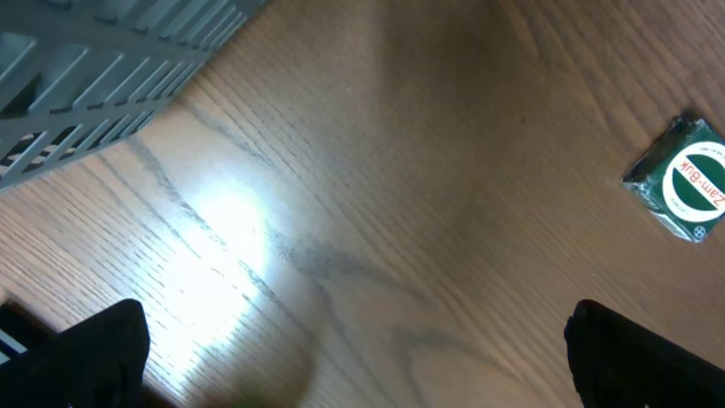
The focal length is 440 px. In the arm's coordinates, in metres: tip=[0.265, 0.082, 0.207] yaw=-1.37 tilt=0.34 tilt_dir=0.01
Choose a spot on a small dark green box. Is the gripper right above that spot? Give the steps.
Small dark green box: pixel (689, 179)
Spot straight below the gripper: (332, 183)
Error right in the image ~ 0.246 m
Error up in the image ~ 0.008 m
Image right, in the arm's axes = (cos(yaw), sin(yaw)) = (cos(-1.37), sin(-1.37)) = (0.199, -0.980)
Image up, in the arm's axes = (-sin(yaw), cos(yaw)) = (0.980, 0.199)
Move = error right * image right + error up * image up = 0.246 * (0.199, -0.980) + 0.008 * (0.980, 0.199) = (0.057, -0.239) m
New position = tip + move = (0.265, 0.082) + (0.057, -0.239) = (0.322, -0.157) m
Length of the move = sqrt(0.057**2 + (-0.239)**2) = 0.246 m
Lined up (within 0.02 m)? 0.246 >= 0.02, so no
